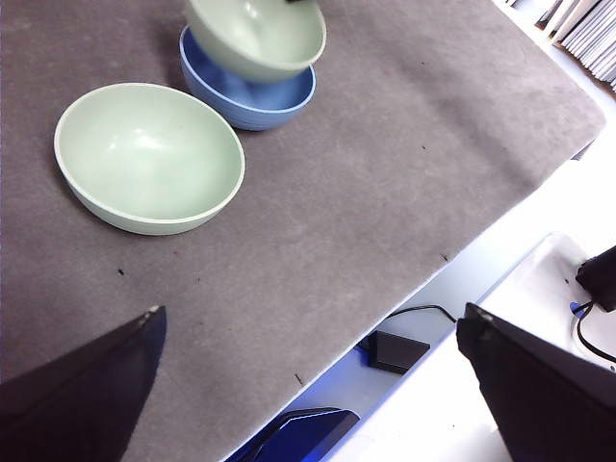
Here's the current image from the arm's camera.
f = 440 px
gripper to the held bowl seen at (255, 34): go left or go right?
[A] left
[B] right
A
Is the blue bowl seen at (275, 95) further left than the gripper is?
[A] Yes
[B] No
A
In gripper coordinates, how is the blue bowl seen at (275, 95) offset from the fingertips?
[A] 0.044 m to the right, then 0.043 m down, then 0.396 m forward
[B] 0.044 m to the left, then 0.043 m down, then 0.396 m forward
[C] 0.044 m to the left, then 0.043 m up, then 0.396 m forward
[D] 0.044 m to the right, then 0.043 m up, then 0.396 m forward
C
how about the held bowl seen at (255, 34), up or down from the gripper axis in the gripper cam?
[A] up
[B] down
A
